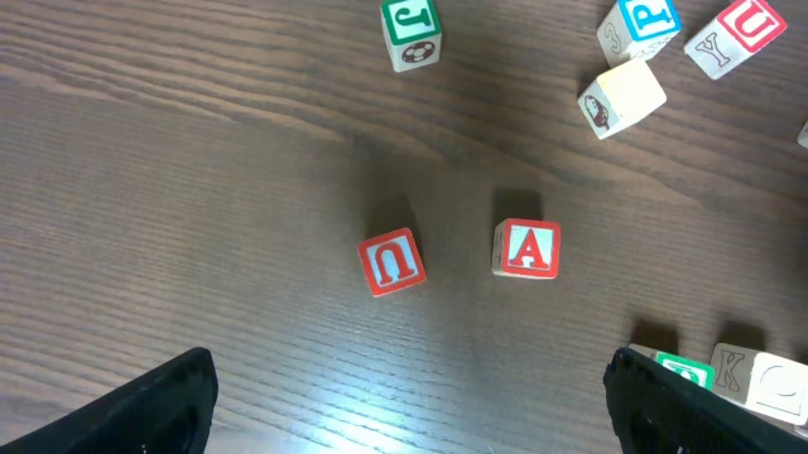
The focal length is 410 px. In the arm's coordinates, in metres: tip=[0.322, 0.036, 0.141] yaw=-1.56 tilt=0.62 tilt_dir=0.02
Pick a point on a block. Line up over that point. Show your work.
Block: at (388, 251)
Going straight down, the gripper lands at: (406, 325)
Offset right in the image ≈ -0.010 m
Offset up in the image ≈ 0.041 m
Image right, in the arm's axes = (cos(yaw), sin(yaw)) = (cos(-1.56), sin(-1.56)) = (0.011, -1.000)
Image up, in the arm's axes = (-sin(yaw), cos(yaw)) = (1.000, 0.011)
Move = offset right · image right + offset up · image up = -0.010 · (0.011, -1.000) + 0.041 · (1.000, 0.011) = (0.041, 0.010) m
Target = tip + move = (0.322, 0.036) + (0.041, 0.010) = (0.363, 0.046) m
Distance to move = √(0.041² + 0.010²) = 0.042 m
Lined up before moving (within 0.02 m)? 0.042 ≥ 0.02, so no
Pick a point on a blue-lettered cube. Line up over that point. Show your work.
Blue-lettered cube: at (640, 25)
Going straight down, the gripper lands at: (406, 325)
Offset right in the image ≈ 0.133 m
Offset up in the image ≈ 0.172 m
Image right, in the arm's axes = (cos(yaw), sin(yaw)) = (cos(-1.56), sin(-1.56)) = (0.011, -1.000)
Image up, in the arm's axes = (-sin(yaw), cos(yaw)) = (1.000, 0.011)
Move = offset right · image right + offset up · image up = 0.133 · (0.011, -1.000) + 0.172 · (1.000, 0.011) = (0.173, -0.131) m
Target = tip + move = (0.322, 0.036) + (0.173, -0.131) = (0.495, -0.095) m
Distance to move = √(0.173² + (-0.131)²) = 0.217 m
Lined up before moving (within 0.02 m)? 0.217 ≥ 0.02, so no
